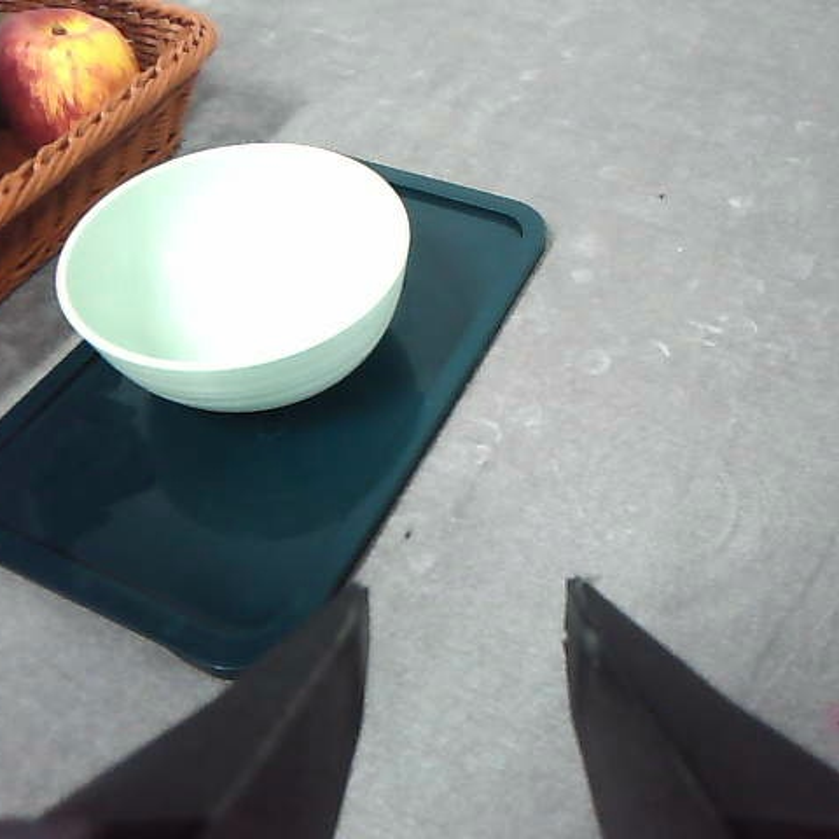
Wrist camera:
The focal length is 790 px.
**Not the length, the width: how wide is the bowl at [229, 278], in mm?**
Roughly 121 mm.

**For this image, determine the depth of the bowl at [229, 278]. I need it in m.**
Roughly 0.348 m.

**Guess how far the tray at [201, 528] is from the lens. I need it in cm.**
Roughly 29.6 cm.

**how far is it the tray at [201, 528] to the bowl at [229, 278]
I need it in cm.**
Roughly 11.5 cm.

